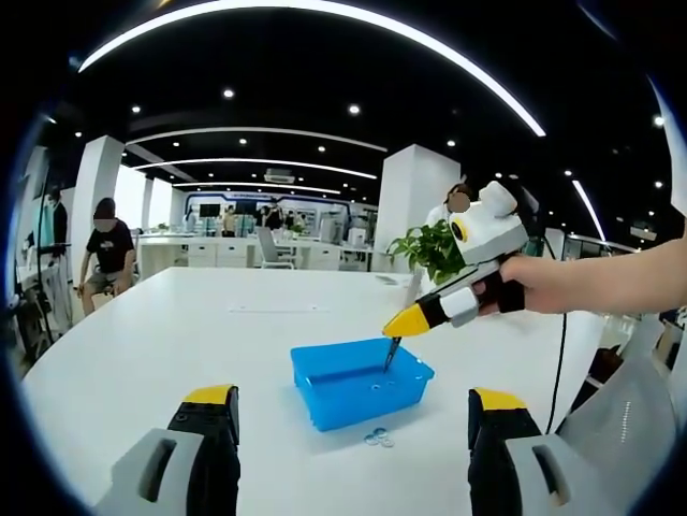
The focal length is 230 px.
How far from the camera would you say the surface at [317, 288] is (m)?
Its depth is about 0.838 metres.
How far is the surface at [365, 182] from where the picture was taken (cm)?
The depth is 486.3 centimetres.
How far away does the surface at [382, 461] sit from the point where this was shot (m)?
Around 0.182 metres.
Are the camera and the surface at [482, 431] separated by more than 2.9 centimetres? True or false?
true
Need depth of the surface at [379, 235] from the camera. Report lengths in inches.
I'd estimate 149.5 inches.
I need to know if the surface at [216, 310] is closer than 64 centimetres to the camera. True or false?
true
